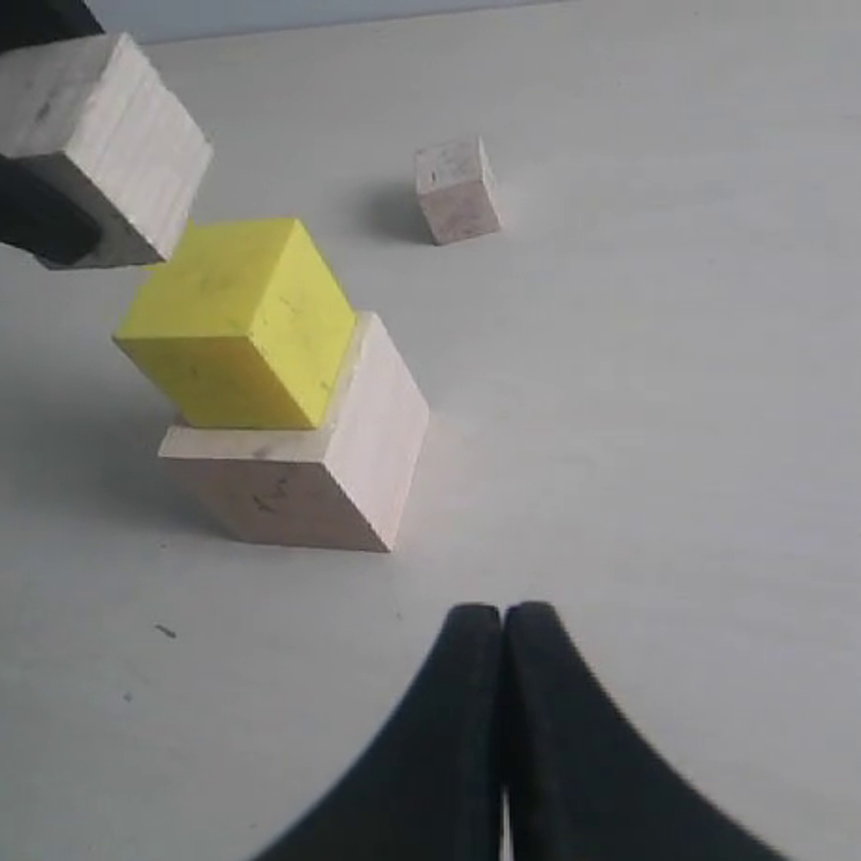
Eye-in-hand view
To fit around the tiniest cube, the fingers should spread 4 cm.
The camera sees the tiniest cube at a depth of 52 cm.
